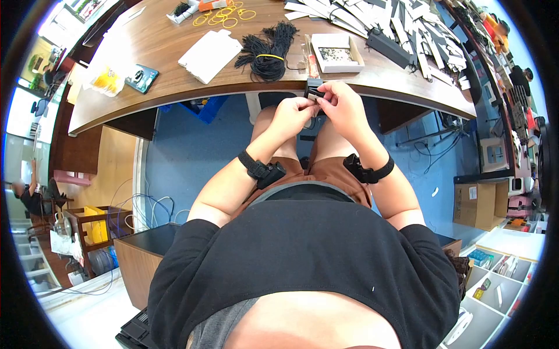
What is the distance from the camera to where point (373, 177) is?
317 millimetres

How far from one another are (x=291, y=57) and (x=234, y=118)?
0.80 m

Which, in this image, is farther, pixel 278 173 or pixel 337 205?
pixel 278 173

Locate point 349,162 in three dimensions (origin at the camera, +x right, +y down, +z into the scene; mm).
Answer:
(148, -13, 362)

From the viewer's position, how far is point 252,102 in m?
0.85

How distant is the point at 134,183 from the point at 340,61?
1.48 m

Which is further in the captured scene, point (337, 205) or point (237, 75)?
point (237, 75)

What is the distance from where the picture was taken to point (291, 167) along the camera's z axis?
52.3 centimetres

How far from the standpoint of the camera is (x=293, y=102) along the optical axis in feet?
1.09

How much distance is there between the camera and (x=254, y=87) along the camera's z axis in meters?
0.36

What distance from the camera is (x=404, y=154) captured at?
1.07 metres

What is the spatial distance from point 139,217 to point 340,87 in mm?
1472

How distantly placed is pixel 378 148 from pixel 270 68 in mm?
264

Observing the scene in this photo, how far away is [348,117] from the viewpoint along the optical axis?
0.28 meters

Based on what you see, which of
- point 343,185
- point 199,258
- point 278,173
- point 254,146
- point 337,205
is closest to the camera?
point 199,258

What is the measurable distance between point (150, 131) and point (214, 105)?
22.62 inches

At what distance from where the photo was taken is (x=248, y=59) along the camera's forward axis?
1.145 ft

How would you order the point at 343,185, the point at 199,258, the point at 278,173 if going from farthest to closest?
the point at 343,185
the point at 278,173
the point at 199,258

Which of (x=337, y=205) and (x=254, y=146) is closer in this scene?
(x=337, y=205)

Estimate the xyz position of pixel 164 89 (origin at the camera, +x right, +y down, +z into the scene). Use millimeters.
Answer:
(-292, -203, 358)

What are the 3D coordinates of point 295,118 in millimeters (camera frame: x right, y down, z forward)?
(30, -96, 333)

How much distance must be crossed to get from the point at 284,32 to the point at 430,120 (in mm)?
1499

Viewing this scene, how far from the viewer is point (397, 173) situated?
29.6 centimetres
